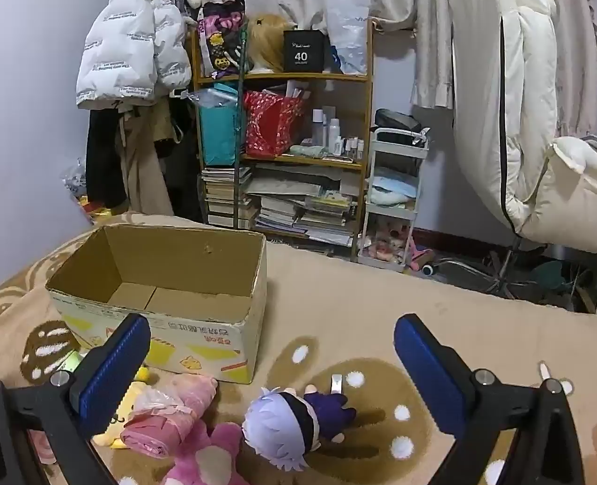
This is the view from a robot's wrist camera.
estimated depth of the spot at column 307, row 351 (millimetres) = 337
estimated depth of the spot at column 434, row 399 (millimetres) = 73
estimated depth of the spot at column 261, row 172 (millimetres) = 1185
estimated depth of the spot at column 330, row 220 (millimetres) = 1174
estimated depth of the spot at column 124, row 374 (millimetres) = 75
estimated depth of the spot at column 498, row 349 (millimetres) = 321
